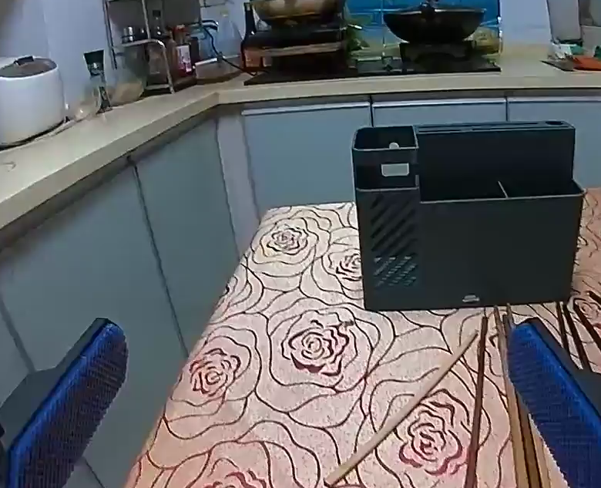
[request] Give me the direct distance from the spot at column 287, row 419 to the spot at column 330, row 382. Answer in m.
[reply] 0.052 m.
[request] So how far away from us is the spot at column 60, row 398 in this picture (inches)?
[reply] 3.2 in.
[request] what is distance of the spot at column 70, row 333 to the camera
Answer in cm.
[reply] 73.9 cm.
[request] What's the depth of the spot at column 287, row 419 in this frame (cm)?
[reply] 34.6 cm.
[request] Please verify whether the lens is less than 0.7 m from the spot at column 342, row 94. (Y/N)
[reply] N.
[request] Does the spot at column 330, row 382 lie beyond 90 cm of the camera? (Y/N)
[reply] N.
